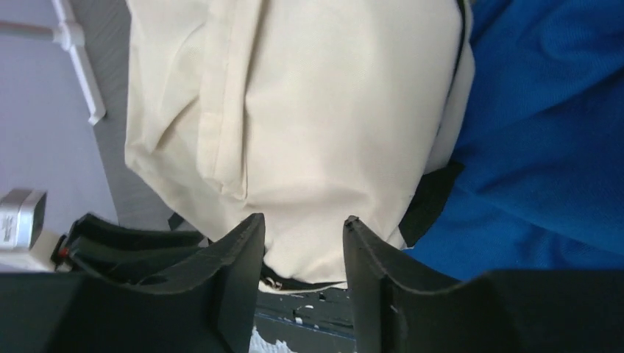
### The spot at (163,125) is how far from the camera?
324 mm.

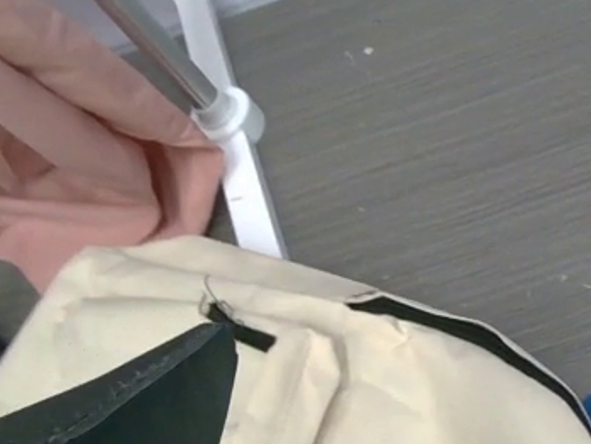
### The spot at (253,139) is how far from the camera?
628 mm.

